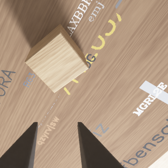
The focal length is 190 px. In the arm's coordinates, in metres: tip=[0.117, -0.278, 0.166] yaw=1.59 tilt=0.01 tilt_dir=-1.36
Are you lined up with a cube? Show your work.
Cube: at (57, 59)
Going straight down, the gripper lands at: (58, 57)
Error right in the picture ≈ -0.002 m
Error up in the picture ≈ -0.003 m
Picture right, in the arm's axes = (cos(yaw), sin(yaw)) = (cos(1.59), sin(1.59)) = (-0.019, 1.000)
Picture up, in the arm's axes = (-sin(yaw), cos(yaw)) = (-1.000, -0.019)
Move = error right · picture right + error up · picture up = -0.002 · (-0.019, 1.000) + (-0.003) · (-1.000, -0.019) = (0.003, -0.002) m
Target = tip + move = (0.117, -0.278) + (0.003, -0.002) = (0.120, -0.280) m
Length of the move = √(0.003² + (-0.002)²) = 0.004 m
Lined up (within 0.02 m)? 0.004 < 0.02, so yes
